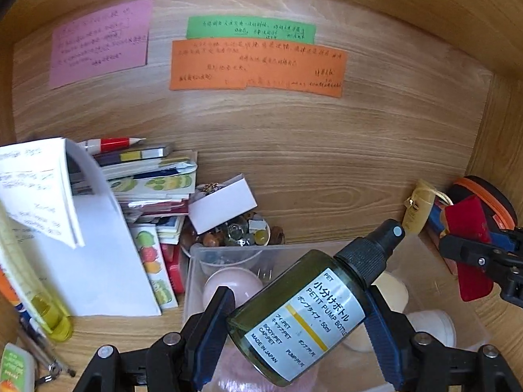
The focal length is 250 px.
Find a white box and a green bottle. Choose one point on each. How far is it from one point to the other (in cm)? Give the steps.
White box: at (219, 206), depth ≈ 24.5 cm
Green bottle: at (284, 329), depth ≈ 8.6 cm
Offset in the image plane ≈ 9.7 cm
Depth offset = 24.5 - 8.6 = 15.9 cm
Distance = sqrt(offset in the image plane^2 + depth offset^2) = sqrt(9.7^2 + 15.9^2) = 18.6 cm
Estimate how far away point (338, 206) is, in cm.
38.2
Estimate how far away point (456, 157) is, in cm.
39.6
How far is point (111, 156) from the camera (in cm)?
19.1
